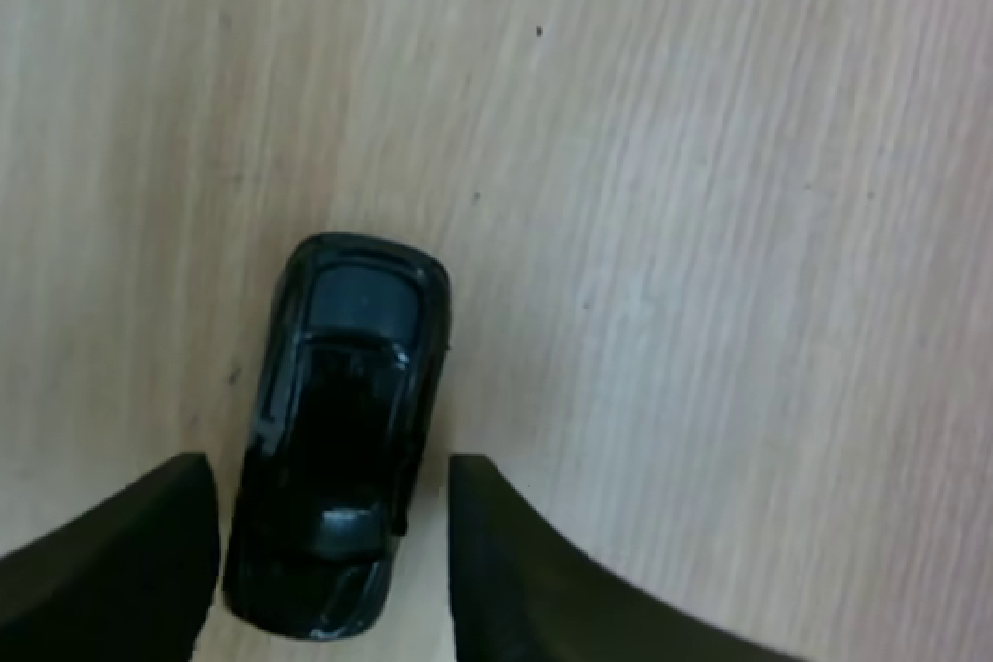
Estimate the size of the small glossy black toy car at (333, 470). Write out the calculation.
True size: about 6.6 cm
Edge pixels: (303, 636), (376, 239)
Size in pixels = sqrt((376 - 303)^2 + (636 - 239)^2) = 404 px
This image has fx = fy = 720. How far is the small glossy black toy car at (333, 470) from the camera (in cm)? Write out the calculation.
Distance from the camera = focal length * true size / size in pixels = 720 * 6.6 / 404 = 11.8 cm
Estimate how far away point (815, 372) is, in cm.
13.5
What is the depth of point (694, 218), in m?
0.129
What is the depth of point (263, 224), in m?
0.123
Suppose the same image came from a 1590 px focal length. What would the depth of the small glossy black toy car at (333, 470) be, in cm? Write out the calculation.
Distance from the camera = focal length * true size / size in pixels = 1590 * 6.6 / 404 = 26.0 cm
